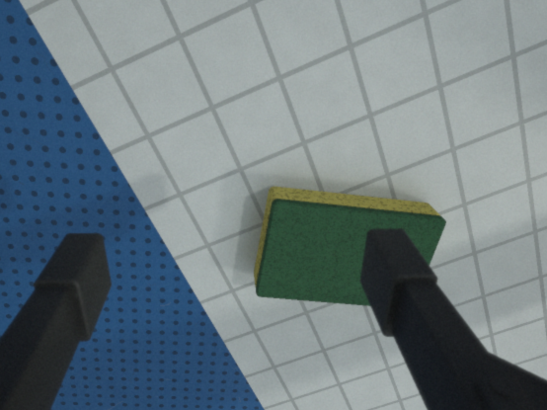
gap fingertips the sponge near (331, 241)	14 cm
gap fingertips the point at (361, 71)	15 cm
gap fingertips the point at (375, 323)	23 cm
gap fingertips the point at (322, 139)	14 cm
